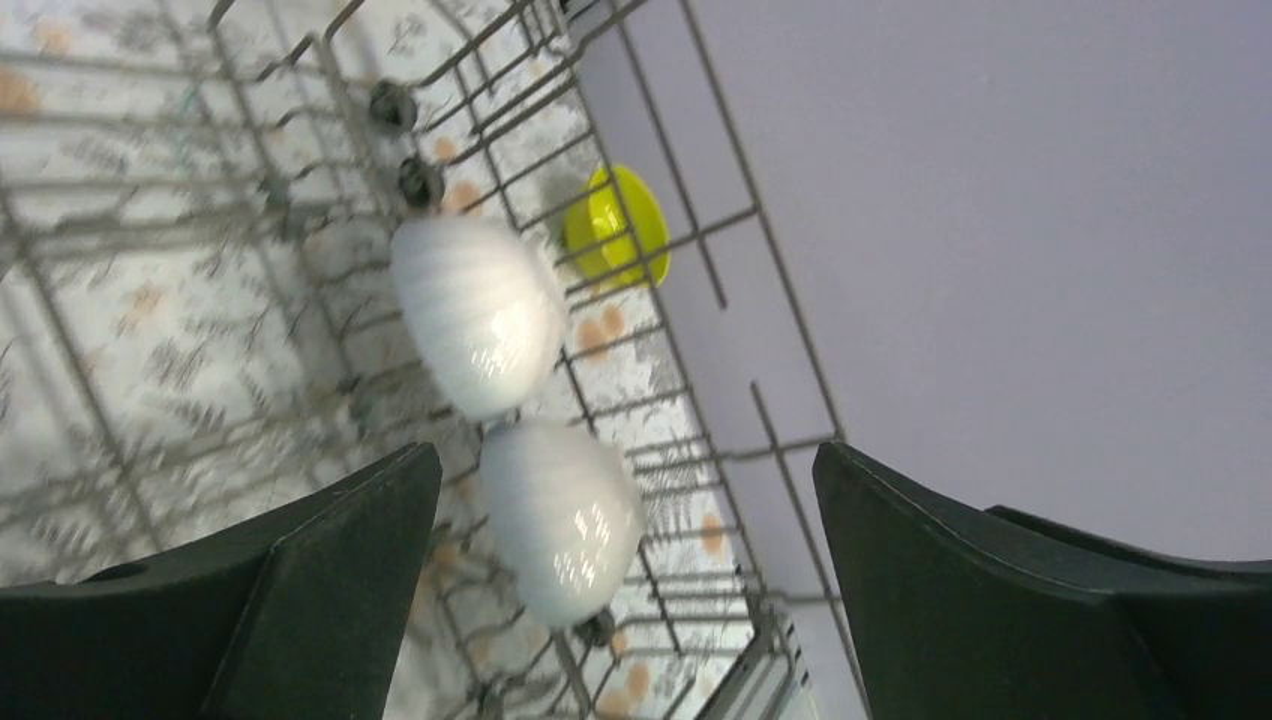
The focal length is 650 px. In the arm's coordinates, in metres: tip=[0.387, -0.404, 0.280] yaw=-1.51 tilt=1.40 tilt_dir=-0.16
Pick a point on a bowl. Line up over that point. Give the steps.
Bowl: at (602, 246)
Where the gripper would land: (178, 546)
Error right in the image ~ 0.206 m
Error up in the image ~ 0.248 m
Image right, in the arm's axes = (cos(yaw), sin(yaw)) = (cos(-1.51), sin(-1.51)) = (0.061, -0.998)
Image up, in the arm's axes = (-sin(yaw), cos(yaw)) = (0.998, 0.061)
Move = error right * image right + error up * image up = 0.206 * (0.061, -0.998) + 0.248 * (0.998, 0.061) = (0.260, -0.190) m
Target = tip + move = (0.387, -0.404) + (0.260, -0.190) = (0.647, -0.594) m
Distance to move = sqrt(0.260**2 + (-0.190)**2) = 0.322 m
Lined up before the move (within 0.02 m)? 0.322 >= 0.02, so no
